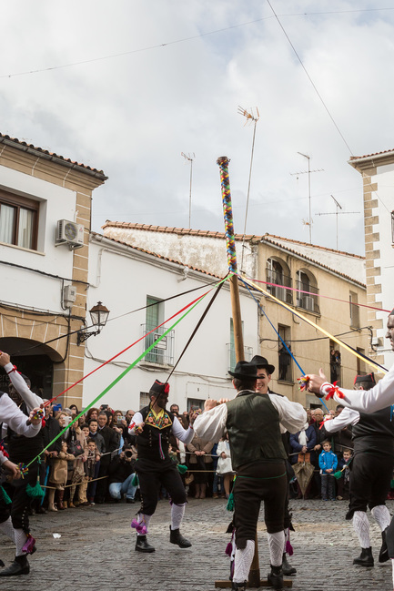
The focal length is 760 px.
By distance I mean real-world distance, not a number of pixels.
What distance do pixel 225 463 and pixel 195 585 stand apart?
9258 millimetres

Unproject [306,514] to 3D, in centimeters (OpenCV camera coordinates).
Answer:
(178, 355, 1244)

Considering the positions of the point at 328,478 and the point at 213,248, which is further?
the point at 213,248

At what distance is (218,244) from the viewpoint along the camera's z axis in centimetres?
2849

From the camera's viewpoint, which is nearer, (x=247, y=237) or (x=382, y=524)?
(x=382, y=524)

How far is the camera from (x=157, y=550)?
8913 mm

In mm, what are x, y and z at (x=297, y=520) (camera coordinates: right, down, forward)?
(1534, 3426, 11719)

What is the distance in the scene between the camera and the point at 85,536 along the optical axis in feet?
33.8

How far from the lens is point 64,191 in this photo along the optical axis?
61.9 feet

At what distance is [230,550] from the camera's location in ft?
21.5

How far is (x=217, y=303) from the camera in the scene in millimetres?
25500

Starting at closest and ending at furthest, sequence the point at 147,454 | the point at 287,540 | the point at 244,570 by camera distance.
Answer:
1. the point at 244,570
2. the point at 287,540
3. the point at 147,454

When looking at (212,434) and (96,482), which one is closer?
(212,434)

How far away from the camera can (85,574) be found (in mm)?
7385

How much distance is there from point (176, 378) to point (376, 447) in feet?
51.5

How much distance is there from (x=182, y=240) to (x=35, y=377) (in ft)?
38.0

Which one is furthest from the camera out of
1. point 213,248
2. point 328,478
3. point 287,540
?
point 213,248

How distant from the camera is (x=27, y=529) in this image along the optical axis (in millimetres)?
7623

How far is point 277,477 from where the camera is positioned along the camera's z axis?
616cm

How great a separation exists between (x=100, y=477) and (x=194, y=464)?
242 cm

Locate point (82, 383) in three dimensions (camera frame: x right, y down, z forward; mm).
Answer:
(-2799, 2151, 18852)

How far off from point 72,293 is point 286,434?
827 cm

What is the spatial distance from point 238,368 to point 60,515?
25.2ft
